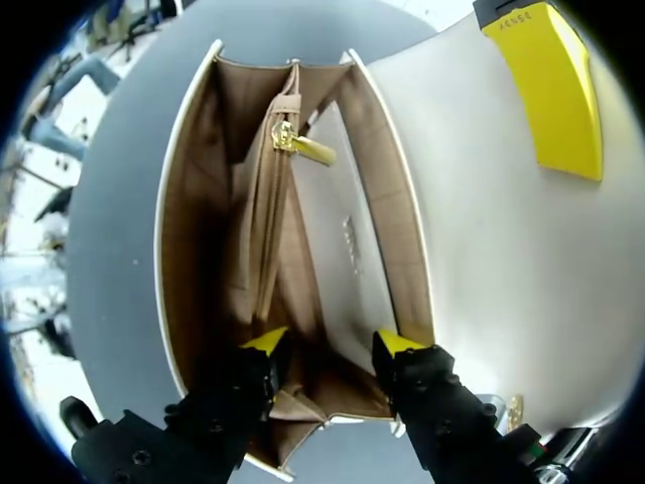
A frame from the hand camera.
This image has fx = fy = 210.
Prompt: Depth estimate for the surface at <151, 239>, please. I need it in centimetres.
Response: around 13.5 cm

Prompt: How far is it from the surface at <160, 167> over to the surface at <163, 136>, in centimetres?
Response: around 3.6 cm

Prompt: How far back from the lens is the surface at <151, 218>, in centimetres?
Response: around 13.5 cm

